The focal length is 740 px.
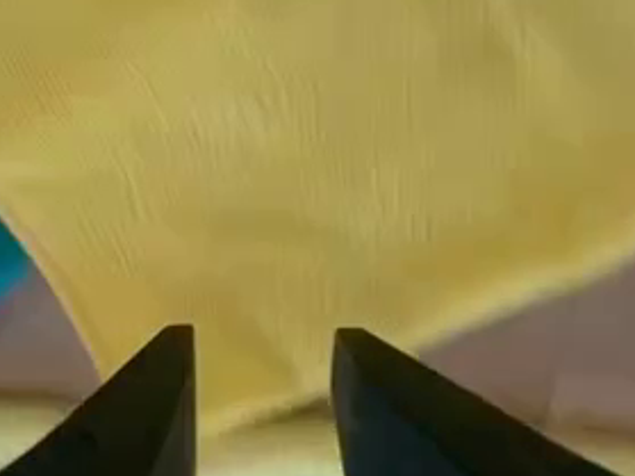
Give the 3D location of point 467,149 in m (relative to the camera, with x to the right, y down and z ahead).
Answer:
(0.040, -0.025, 0.218)

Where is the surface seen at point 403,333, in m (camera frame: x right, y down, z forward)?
(0.025, 0.029, 0.233)

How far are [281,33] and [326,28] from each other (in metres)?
0.01

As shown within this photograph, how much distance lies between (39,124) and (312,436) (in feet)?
0.44

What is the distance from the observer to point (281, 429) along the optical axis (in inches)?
9.60

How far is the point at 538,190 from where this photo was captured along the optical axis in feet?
0.71

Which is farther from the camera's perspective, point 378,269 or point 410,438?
point 378,269

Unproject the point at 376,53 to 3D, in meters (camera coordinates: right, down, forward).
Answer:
(0.015, -0.051, 0.212)

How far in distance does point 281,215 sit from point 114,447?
0.530 feet

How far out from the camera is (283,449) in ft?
0.81

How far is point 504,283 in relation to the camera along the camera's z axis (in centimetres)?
22.5

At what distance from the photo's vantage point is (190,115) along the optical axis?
0.22 metres

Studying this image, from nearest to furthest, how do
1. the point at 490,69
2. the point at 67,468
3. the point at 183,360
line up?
the point at 67,468
the point at 183,360
the point at 490,69

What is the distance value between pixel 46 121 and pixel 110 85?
0.084 ft

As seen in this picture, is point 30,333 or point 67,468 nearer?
point 67,468

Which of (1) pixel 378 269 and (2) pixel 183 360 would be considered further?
(1) pixel 378 269

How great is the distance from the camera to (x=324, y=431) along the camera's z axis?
9.54 inches

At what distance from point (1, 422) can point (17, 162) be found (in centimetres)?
9.6

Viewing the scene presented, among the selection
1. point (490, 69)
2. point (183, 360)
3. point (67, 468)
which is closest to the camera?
point (67, 468)

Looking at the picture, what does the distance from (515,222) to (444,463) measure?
154 mm

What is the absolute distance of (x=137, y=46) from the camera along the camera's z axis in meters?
0.21

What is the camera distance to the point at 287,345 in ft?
0.77

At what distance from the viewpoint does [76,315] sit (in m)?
0.24
